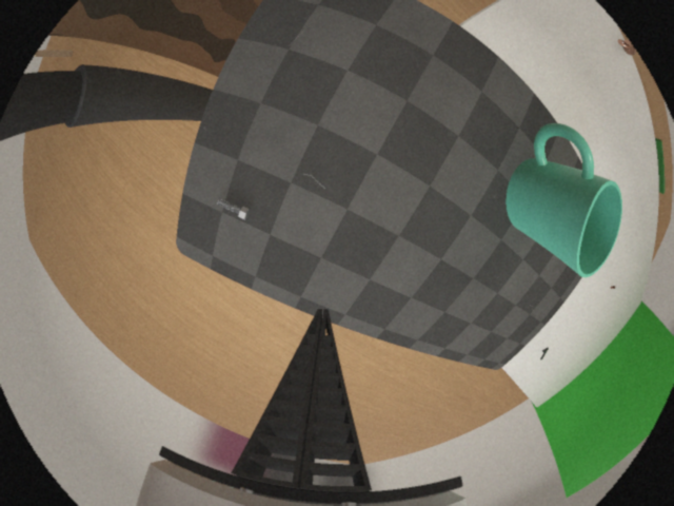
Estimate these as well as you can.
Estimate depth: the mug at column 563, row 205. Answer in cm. Roughly 9.5 cm
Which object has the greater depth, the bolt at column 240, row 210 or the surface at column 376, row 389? The surface at column 376, row 389
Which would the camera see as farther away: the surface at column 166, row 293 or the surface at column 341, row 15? The surface at column 166, row 293
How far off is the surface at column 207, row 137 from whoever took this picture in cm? Roughly 15.1 cm
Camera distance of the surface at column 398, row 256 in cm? Roughly 19.6 cm
